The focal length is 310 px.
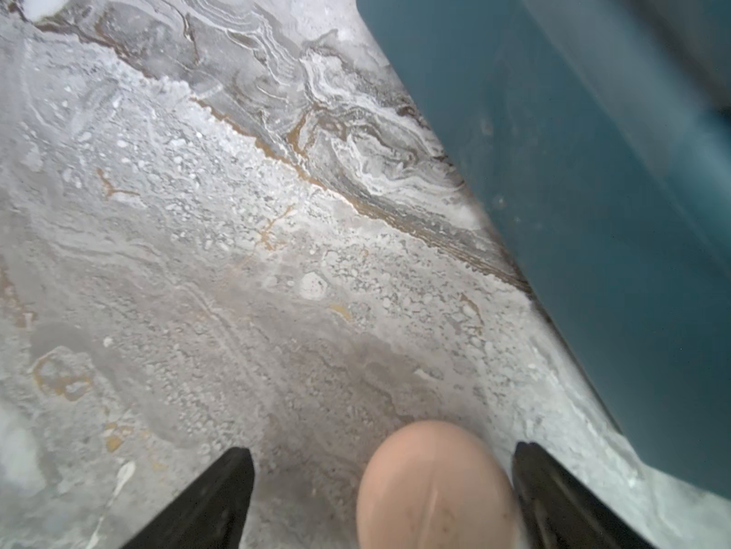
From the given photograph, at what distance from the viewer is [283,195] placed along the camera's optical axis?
0.129 metres

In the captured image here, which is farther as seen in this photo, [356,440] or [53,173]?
[53,173]

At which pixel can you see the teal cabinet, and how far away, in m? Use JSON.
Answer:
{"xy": [640, 238], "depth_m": 0.058}

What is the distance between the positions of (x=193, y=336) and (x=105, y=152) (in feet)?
0.271

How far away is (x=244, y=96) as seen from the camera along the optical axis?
5.46 inches

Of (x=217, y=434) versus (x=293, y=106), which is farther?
(x=293, y=106)

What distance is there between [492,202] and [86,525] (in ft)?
0.547

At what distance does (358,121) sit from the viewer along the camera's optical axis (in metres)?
0.135

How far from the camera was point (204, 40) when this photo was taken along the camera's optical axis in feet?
0.477

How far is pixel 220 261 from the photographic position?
0.123 m

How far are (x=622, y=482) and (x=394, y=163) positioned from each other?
0.141 meters

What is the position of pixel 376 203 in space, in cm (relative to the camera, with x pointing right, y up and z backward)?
(0.5, 2.7, -12.7)

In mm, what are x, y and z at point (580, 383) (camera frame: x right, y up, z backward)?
(81, -38, -110)

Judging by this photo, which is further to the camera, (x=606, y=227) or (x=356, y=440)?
(x=356, y=440)

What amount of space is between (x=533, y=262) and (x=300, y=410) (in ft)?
0.304

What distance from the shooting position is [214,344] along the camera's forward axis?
116mm

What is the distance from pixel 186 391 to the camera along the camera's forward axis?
11.3 centimetres

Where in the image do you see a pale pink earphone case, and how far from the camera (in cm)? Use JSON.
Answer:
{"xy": [437, 485], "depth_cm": 8.6}

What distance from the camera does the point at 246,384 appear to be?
0.370 feet
